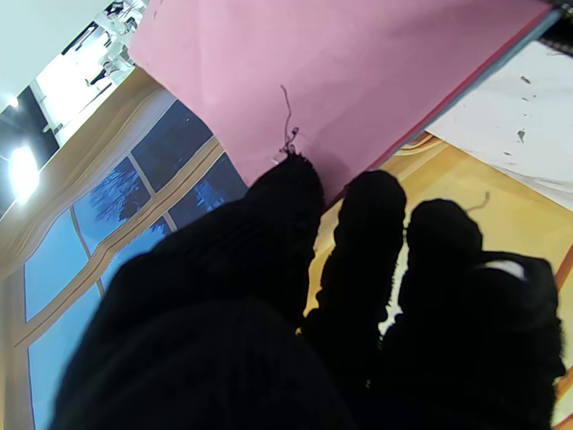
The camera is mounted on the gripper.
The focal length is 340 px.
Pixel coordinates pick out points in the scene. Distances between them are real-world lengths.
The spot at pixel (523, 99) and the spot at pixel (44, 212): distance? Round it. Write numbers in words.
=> One hundred twelve centimetres.
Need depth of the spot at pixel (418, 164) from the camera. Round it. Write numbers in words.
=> Fifty-six centimetres.
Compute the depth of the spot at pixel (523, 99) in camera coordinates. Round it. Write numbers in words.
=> Thirty-six centimetres.
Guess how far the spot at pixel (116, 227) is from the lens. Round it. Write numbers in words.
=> Seventy-nine centimetres.
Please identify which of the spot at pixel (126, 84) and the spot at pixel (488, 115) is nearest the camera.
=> The spot at pixel (488, 115).
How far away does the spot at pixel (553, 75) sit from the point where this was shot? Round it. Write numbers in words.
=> Thirty-one centimetres.
